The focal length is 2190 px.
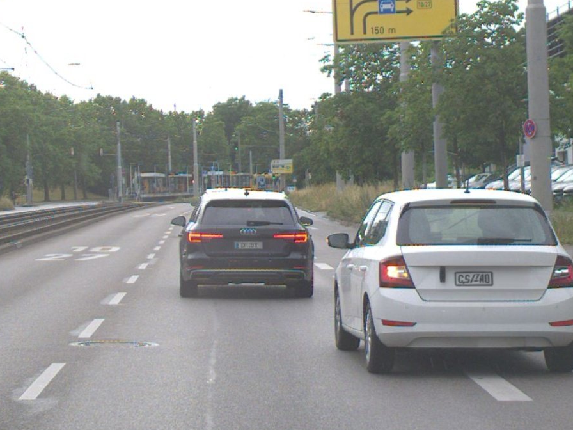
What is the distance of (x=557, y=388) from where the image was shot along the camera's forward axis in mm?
16194

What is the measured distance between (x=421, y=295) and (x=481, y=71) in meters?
35.8

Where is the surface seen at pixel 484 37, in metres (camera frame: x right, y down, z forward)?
(4.70, -4.18, 52.23)

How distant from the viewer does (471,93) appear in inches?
2125

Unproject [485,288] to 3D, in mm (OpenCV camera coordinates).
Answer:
(1442, 535, 16011)

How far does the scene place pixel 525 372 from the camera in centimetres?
1725

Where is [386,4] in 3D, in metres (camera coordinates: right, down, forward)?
(2.58, -5.39, 56.72)

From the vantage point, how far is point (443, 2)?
56633 millimetres

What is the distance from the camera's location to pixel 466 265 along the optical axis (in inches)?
634

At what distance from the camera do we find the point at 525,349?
16.3 metres

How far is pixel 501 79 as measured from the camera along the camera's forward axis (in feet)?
169

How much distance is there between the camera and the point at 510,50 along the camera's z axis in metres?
51.6

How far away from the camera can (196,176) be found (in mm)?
27744
